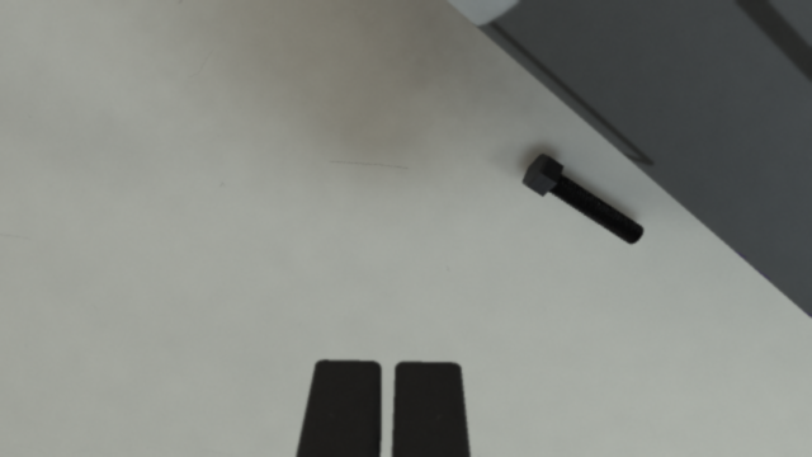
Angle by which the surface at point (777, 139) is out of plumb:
70 degrees
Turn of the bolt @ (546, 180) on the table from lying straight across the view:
30 degrees
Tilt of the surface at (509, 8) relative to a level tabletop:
40 degrees
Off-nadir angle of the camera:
42 degrees
